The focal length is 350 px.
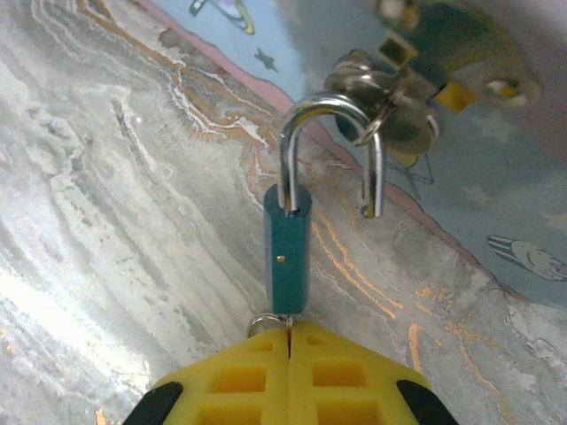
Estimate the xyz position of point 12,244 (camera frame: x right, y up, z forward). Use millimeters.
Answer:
(-74, -9, 93)

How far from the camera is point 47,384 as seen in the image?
9.2 centimetres

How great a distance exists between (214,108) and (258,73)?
1.7cm

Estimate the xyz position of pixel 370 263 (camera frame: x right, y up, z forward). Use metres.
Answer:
(0.026, -0.015, 0.104)

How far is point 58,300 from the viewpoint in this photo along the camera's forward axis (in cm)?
9.4

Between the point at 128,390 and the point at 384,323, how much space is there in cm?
7.5

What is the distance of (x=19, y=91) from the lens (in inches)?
3.74

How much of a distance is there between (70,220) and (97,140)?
0.02 meters

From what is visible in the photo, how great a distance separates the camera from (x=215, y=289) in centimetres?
9.9

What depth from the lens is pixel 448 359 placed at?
106 millimetres

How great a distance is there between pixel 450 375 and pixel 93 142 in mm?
126

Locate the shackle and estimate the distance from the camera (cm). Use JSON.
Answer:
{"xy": [288, 163], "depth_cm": 7.2}

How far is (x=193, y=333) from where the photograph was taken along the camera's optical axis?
9.7cm

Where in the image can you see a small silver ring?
[261, 325]

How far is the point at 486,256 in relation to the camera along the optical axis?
0.10m

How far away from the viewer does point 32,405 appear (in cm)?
9.2
